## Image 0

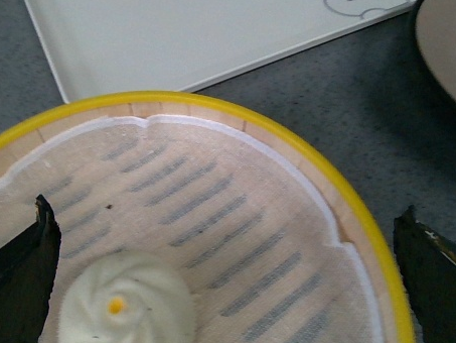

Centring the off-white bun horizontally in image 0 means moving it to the right.
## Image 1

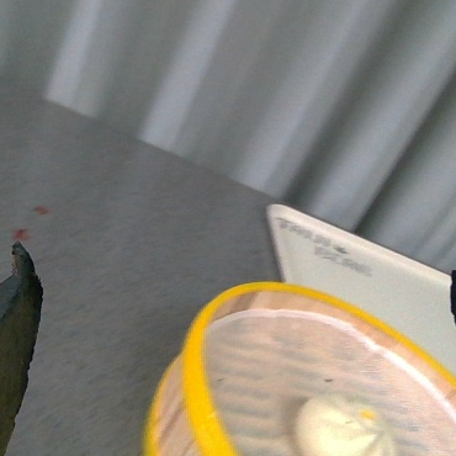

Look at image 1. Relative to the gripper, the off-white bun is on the right.
